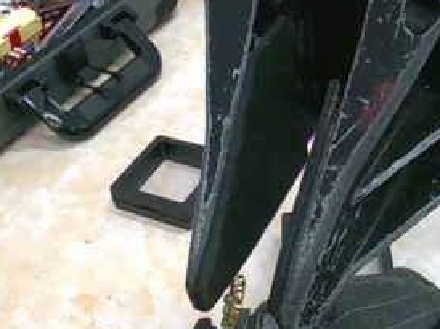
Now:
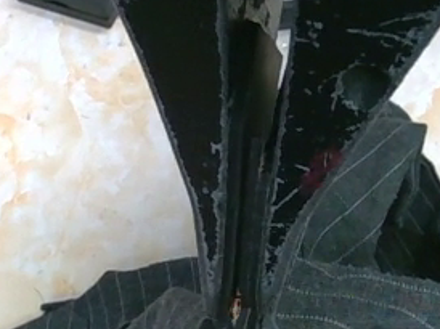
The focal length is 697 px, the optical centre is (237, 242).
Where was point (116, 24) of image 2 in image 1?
[196, 227]
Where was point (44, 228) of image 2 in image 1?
out of view
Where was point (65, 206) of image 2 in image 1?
out of view
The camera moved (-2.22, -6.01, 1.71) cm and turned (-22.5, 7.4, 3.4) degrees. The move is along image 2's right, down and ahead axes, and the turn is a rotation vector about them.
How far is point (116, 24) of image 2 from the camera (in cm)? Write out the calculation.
In image 1: (196, 227)
Lens distortion: small
Corrected for the turn = (196, 227) rotated by (22.5, -7.4, -3.4) degrees = (85, -62)
Shift in y = -62 − 24 = -86 px
Pixels from centre = -62 − 242 = -304 px
Depth = (focal length × move down − pixels from centre × move ahead) ÷ shift = (697 × (-6.01) − (-304) × 1.71) ÷ (-86) = (-4188.97 − (-519.84)) ÷ (-86) = -3669.13 ÷ (-86) = 42.7 cm
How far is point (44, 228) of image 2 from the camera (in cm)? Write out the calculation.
In image 1: out of view, so can't triangulate
Depth ≈ 39.0 cm
